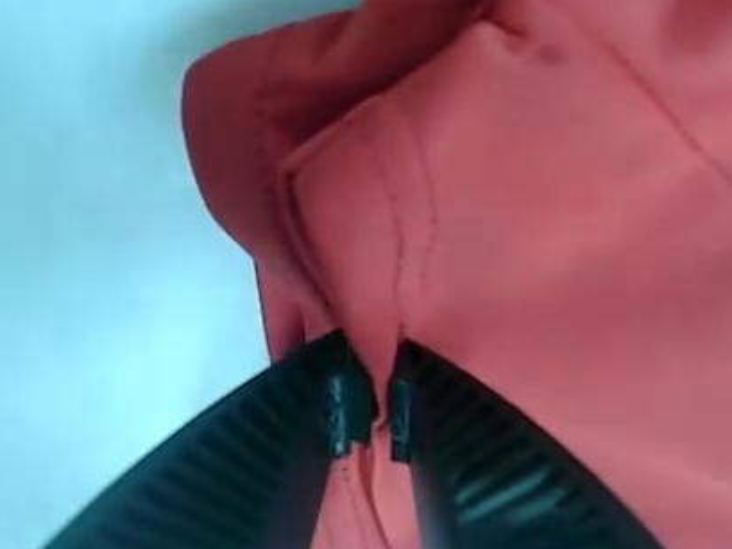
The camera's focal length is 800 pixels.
Tell me the distance from the viewpoint to the point at (29,464). Use meters. approximately 0.166 m
Depth of the point at (584,303) from the viewer, in meters? approximately 0.143 m
Looking at this photo, what's the depth of the point at (727,292), in meters? approximately 0.143 m
What's the camera depth reading for the point at (704,278), in meters? approximately 0.142 m
